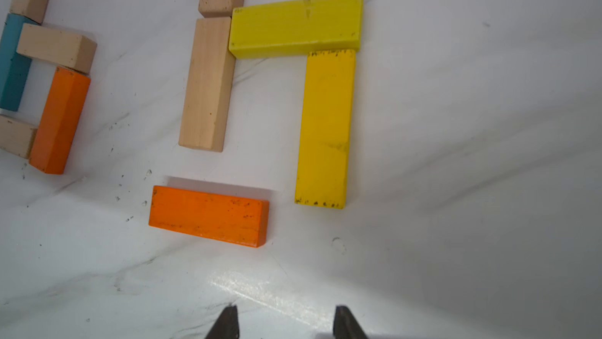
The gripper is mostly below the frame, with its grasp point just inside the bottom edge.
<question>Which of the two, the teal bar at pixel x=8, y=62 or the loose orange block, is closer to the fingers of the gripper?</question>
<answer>loose orange block</answer>
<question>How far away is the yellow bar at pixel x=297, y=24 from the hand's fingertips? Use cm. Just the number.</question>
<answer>16.1</answer>
